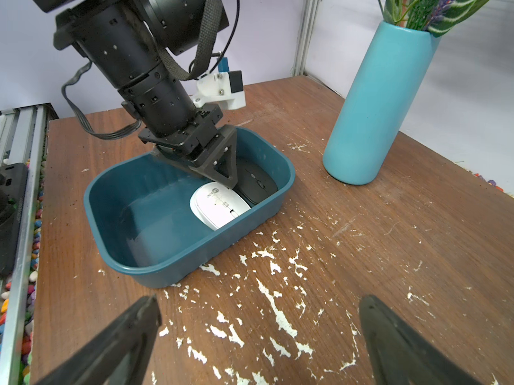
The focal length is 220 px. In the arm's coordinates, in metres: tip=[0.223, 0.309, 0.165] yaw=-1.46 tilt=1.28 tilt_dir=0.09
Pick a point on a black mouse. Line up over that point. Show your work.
Black mouse: at (257, 186)
Going straight down, the gripper lands at: (243, 375)
Error right in the picture ~ 0.011 m
Error up in the picture ~ 0.203 m
Picture right, in the arm's axes = (cos(yaw), sin(yaw)) = (cos(-1.46), sin(-1.46)) = (0.111, -0.994)
Picture up, in the arm's axes = (-sin(yaw), cos(yaw)) = (0.994, 0.111)
Move = error right * picture right + error up * picture up = 0.011 * (0.111, -0.994) + 0.203 * (0.994, 0.111) = (0.203, 0.012) m
New position = tip + move = (0.223, 0.309) + (0.203, 0.012) = (0.426, 0.321) m
Length of the move = sqrt(0.203**2 + 0.012**2) = 0.203 m
Lined up to begin with (within 0.02 m)? 0.203 >= 0.02, so no
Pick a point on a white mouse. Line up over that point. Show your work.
White mouse: at (216, 205)
Going straight down, the gripper lands at: (243, 375)
Error right in the picture ~ -0.045 m
Error up in the picture ~ 0.159 m
Picture right, in the arm's axes = (cos(yaw), sin(yaw)) = (cos(-1.46), sin(-1.46)) = (0.111, -0.994)
Picture up, in the arm's axes = (-sin(yaw), cos(yaw)) = (0.994, 0.111)
Move = error right * picture right + error up * picture up = -0.045 * (0.111, -0.994) + 0.159 * (0.994, 0.111) = (0.153, 0.062) m
New position = tip + move = (0.223, 0.309) + (0.153, 0.062) = (0.376, 0.371) m
Length of the move = sqrt(0.153**2 + 0.062**2) = 0.165 m
Lined up to begin with (within 0.02 m)? 0.165 >= 0.02, so no
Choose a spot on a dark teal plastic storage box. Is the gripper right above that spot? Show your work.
Dark teal plastic storage box: at (154, 242)
Going straight down, the gripper lands at: (243, 375)
Error right in the picture ~ -0.120 m
Error up in the picture ~ 0.121 m
Picture right, in the arm's axes = (cos(yaw), sin(yaw)) = (cos(-1.46), sin(-1.46)) = (0.111, -0.994)
Picture up, in the arm's axes = (-sin(yaw), cos(yaw)) = (0.994, 0.111)
Move = error right * picture right + error up * picture up = -0.120 * (0.111, -0.994) + 0.121 * (0.994, 0.111) = (0.107, 0.133) m
New position = tip + move = (0.223, 0.309) + (0.107, 0.133) = (0.330, 0.442) m
Length of the move = sqrt(0.107**2 + 0.133**2) = 0.171 m
Lined up (within 0.02 m)? 0.171 >= 0.02, so no
